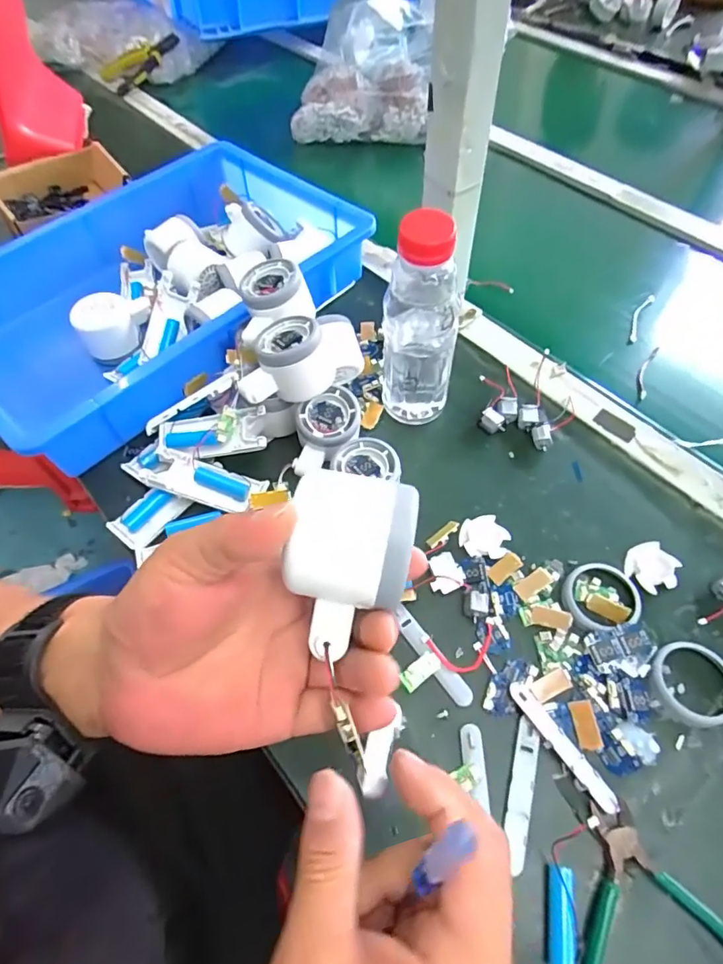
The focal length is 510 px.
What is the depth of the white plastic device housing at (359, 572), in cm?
22.8
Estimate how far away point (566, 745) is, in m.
0.353
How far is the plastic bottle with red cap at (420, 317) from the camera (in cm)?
44.4
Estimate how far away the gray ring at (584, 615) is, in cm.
41.0
